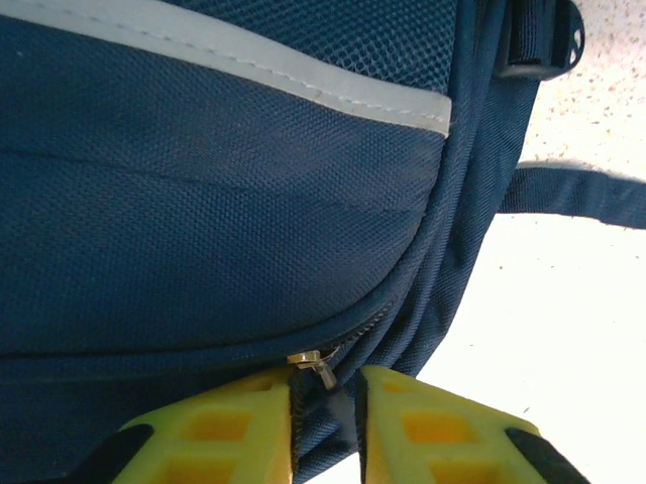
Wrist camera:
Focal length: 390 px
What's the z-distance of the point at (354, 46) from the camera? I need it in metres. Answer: approximately 0.078 metres
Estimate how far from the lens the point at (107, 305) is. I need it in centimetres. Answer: approximately 6.8 centimetres
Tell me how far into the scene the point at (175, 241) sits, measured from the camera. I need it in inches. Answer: approximately 2.7 inches
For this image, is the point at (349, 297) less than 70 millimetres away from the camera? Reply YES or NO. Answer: NO
